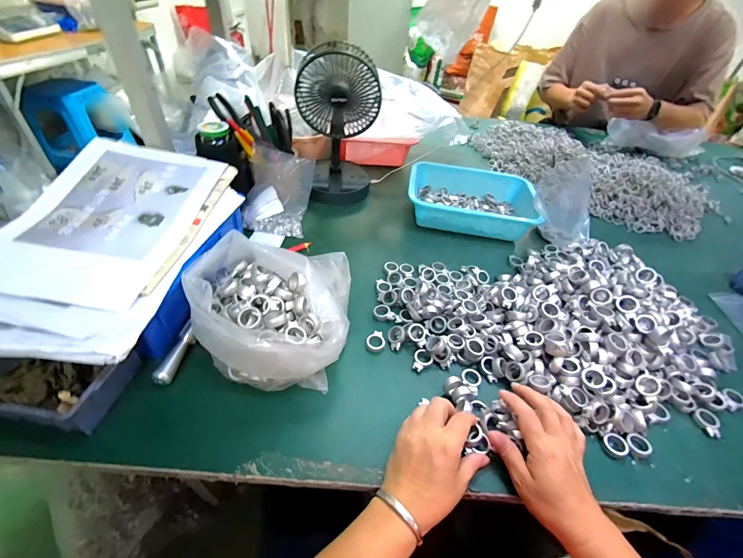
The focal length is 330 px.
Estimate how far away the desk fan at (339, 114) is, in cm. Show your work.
Edges: (338, 41), (338, 204)
Actual size ≈ 34.5 cm
Apparent size = 204 − 41 = 163 px
Distance from the camera = focal length × actual size ÷ apparent size = 330 × 34.5 ÷ 163 = 69.8 cm
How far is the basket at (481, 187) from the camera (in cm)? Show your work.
Edges: (408, 196), (544, 218)
Actual size ≈ 30.1 cm
Apparent size = √((544 − 408)² + (218 − 196)²) = 138 px
Distance from the camera = focal length × actual size ÷ apparent size = 330 × 30.1 ÷ 138 = 72.0 cm
